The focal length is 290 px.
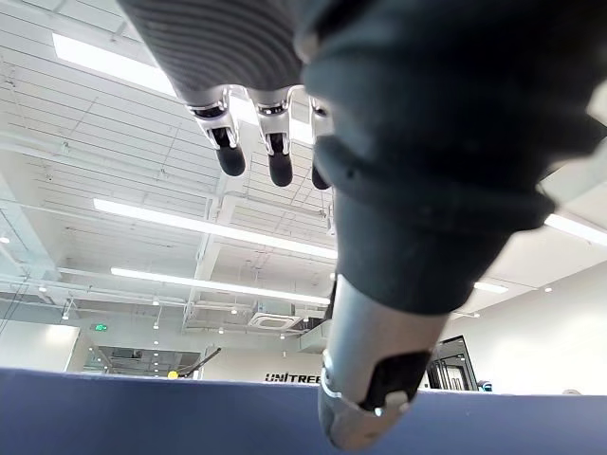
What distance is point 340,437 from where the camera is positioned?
10.3cm

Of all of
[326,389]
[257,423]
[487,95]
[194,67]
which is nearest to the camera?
[487,95]

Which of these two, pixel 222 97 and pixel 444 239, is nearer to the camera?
pixel 444 239

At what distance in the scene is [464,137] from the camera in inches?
1.87

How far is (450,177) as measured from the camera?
4.9 cm

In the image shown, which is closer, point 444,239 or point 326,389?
point 444,239

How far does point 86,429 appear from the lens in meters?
0.129

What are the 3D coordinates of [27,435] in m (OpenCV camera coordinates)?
(-0.123, 0.086, 0.119)

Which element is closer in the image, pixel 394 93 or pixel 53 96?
pixel 394 93

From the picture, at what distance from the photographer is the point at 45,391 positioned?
0.131 meters

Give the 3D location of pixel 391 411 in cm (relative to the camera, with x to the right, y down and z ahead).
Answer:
(2.4, 5.4, 8.9)

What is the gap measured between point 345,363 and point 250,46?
0.275ft

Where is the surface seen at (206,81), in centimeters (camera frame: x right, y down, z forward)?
(-2.8, -4.1, 7.5)

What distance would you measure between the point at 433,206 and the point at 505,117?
0.017 meters

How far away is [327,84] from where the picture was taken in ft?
0.189

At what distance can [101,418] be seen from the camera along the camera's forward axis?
0.438 ft

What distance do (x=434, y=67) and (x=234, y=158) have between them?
0.117 meters

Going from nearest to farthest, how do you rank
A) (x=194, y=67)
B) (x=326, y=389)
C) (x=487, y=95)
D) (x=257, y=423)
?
(x=487, y=95) → (x=194, y=67) → (x=326, y=389) → (x=257, y=423)

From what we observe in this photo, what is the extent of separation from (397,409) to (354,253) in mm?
58

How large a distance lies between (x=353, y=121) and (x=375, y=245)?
0.083 ft

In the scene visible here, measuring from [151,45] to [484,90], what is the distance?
0.068 meters

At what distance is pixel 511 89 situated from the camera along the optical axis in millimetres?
46

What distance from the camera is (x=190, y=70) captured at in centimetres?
7.2
